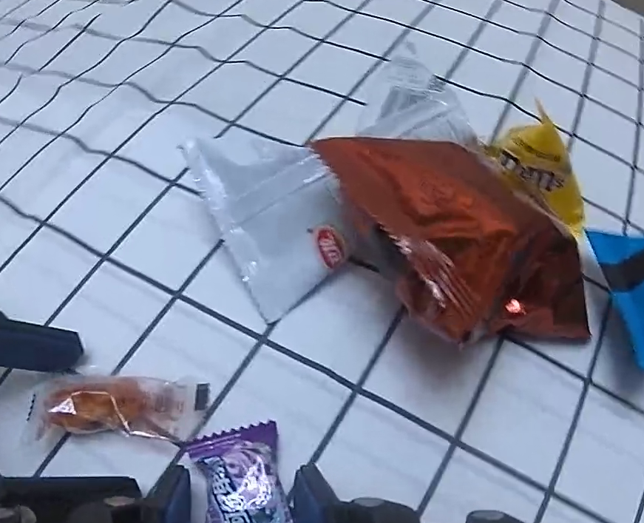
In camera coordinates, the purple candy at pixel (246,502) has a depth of 14.9 centimetres.
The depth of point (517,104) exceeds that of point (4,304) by 8.7 centimetres.
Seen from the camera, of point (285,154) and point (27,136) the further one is point (27,136).
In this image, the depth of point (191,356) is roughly 18.6 centimetres.
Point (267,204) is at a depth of 19.7 centimetres.
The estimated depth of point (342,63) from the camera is 29.6 centimetres.
